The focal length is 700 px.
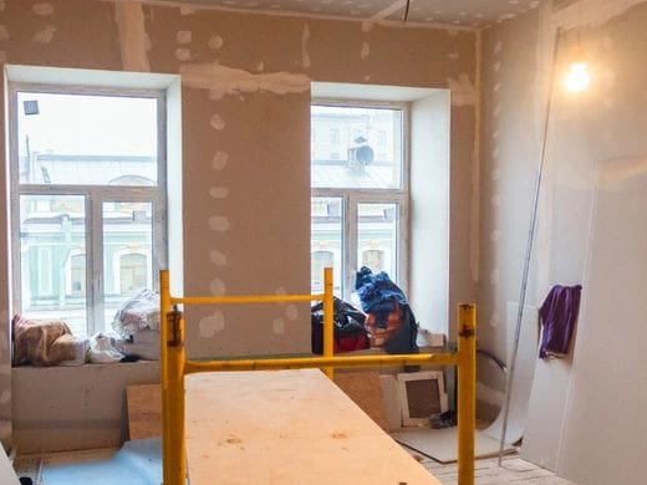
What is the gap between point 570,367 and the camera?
3.94 m

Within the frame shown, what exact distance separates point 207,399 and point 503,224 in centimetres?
304

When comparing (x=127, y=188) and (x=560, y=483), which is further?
(x=127, y=188)

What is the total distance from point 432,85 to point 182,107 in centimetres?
173

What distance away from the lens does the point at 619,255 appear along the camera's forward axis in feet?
12.0

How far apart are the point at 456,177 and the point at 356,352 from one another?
1.39 m

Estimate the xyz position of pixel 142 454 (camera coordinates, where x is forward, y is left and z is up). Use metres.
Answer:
(3.82, 1.03, -1.19)

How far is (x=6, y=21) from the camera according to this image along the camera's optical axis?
12.6 ft

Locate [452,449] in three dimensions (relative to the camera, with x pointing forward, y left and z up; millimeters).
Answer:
(4165, -747, -1233)

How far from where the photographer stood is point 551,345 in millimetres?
4016

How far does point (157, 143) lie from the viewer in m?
4.61

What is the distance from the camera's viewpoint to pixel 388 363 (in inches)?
65.1

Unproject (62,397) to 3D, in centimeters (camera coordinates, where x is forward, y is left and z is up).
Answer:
(400, 155, -92)

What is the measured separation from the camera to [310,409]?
2053 millimetres

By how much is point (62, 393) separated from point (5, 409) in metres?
0.32

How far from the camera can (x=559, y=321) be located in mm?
4019

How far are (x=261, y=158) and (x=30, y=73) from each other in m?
1.48

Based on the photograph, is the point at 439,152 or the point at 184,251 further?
the point at 439,152

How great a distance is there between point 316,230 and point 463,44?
1638 mm

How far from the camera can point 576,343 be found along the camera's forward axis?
152 inches

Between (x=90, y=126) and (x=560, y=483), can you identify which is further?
(x=90, y=126)
